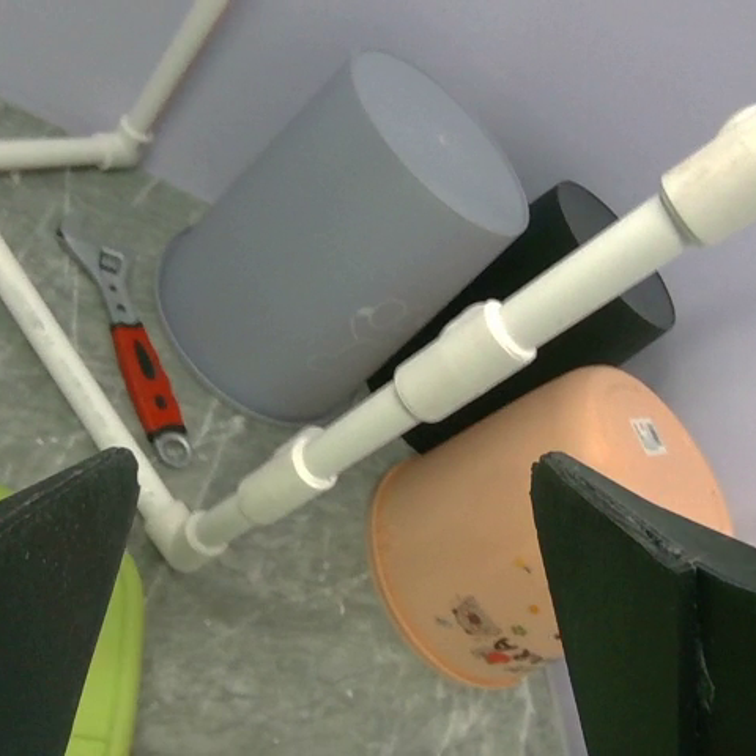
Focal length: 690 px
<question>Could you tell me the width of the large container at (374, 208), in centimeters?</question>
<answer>19.1cm</answer>
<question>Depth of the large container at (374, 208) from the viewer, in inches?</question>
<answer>19.3in</answer>
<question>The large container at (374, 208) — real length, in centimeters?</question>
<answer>32.5cm</answer>
